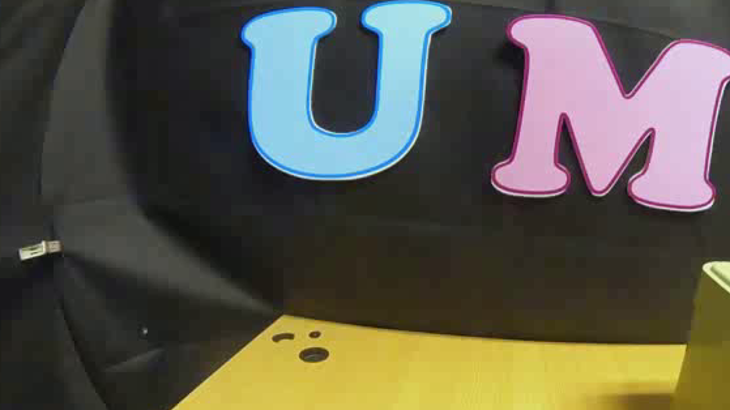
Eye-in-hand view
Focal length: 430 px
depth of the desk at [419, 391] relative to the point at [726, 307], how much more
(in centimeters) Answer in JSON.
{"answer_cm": 32.0}
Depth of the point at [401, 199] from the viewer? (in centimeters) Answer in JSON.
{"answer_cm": 65.4}
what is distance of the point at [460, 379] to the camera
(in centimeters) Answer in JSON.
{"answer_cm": 59.0}
